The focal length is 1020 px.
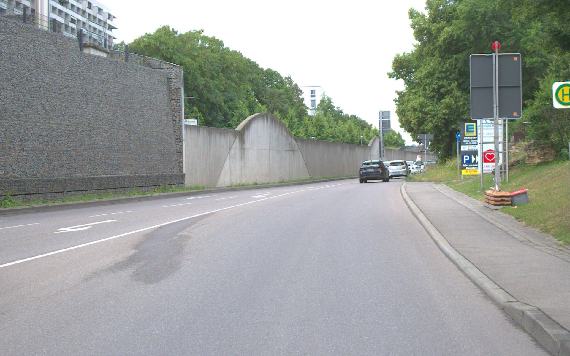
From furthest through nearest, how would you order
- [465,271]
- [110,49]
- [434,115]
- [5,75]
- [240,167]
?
1. [434,115]
2. [240,167]
3. [110,49]
4. [5,75]
5. [465,271]

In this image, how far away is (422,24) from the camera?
7045cm

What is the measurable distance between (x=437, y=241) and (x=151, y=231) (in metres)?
6.04

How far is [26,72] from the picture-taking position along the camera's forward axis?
113 feet

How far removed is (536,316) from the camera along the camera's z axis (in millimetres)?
8939

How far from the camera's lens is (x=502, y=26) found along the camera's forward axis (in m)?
65.7

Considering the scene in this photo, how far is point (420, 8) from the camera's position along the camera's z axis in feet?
233

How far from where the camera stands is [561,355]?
780 cm

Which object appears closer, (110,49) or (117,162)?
(117,162)

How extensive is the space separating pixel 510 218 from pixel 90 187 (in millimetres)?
19835

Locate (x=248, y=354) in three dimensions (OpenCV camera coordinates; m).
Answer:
(-0.27, 1.38, 7.84)

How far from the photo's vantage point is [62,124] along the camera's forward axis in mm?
36441

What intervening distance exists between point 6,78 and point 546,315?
1052 inches

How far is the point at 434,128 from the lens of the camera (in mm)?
67944

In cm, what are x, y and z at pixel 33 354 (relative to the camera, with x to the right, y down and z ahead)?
(-188, 136, 769)

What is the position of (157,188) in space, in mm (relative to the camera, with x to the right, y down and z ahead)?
(-5493, 602, 44411)

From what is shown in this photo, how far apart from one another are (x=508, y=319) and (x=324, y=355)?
247 cm

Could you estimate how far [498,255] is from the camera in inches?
572

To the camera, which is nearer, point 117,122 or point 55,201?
point 55,201

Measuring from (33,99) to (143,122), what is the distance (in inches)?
403

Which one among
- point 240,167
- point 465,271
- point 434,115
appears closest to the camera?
point 465,271

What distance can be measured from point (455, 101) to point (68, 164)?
36228 mm

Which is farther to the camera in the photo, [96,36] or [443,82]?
[443,82]
